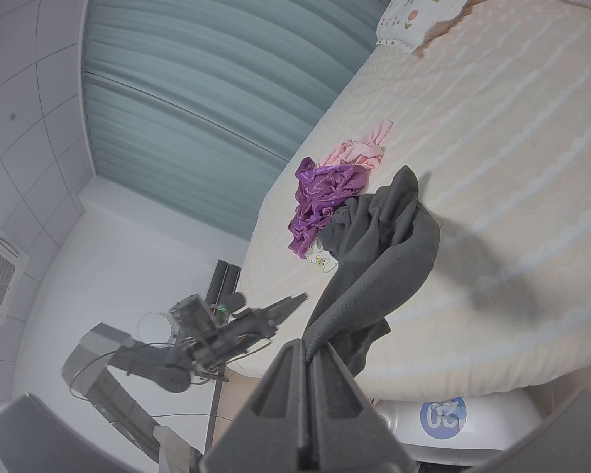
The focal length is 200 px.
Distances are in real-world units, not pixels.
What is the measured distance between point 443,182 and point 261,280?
2.785 feet

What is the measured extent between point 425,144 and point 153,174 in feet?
9.427

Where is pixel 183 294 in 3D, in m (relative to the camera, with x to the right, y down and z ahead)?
(-1.613, 0.820, 2.590)

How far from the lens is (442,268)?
23.7 centimetres

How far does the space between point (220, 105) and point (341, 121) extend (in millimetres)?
1254

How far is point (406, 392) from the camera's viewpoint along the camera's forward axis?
21.4 centimetres

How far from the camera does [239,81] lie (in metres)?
1.343

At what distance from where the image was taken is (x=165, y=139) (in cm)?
180.5

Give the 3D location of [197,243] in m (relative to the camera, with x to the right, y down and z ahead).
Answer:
(-1.410, 0.105, 2.723)

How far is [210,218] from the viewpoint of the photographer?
9.304ft

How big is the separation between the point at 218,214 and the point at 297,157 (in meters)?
1.773

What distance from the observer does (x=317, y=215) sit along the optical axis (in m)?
0.511

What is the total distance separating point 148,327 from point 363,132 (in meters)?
3.134

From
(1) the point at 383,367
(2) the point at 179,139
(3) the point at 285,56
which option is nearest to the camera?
(1) the point at 383,367

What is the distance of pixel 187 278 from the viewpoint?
2.745m

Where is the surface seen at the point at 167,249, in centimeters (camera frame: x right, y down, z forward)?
(-195.5, 19.2, 274.4)

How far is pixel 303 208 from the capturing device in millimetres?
589

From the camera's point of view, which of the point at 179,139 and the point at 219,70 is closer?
the point at 219,70

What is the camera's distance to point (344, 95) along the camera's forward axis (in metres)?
0.981

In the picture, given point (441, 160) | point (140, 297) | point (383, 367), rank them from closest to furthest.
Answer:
1. point (383, 367)
2. point (441, 160)
3. point (140, 297)

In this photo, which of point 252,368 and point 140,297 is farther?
point 140,297

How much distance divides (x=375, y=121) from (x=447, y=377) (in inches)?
25.89

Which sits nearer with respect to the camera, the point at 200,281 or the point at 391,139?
the point at 391,139
